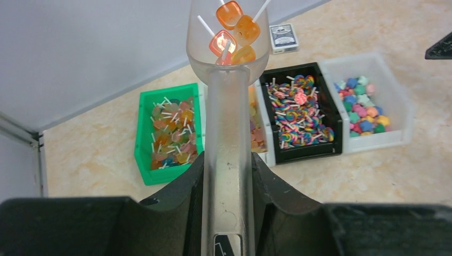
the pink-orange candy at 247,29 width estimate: 1.6 cm
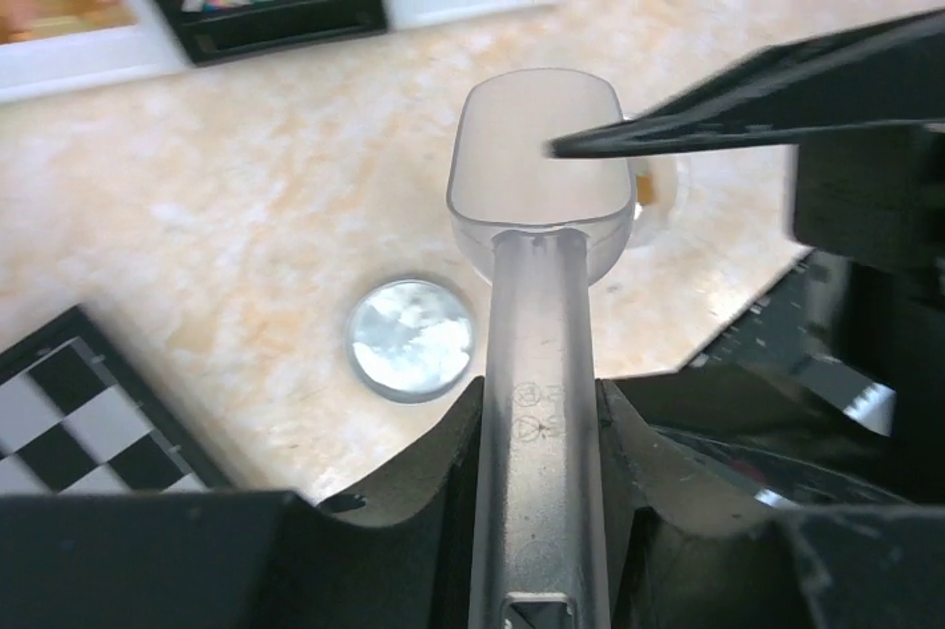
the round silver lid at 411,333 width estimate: 8.5 cm
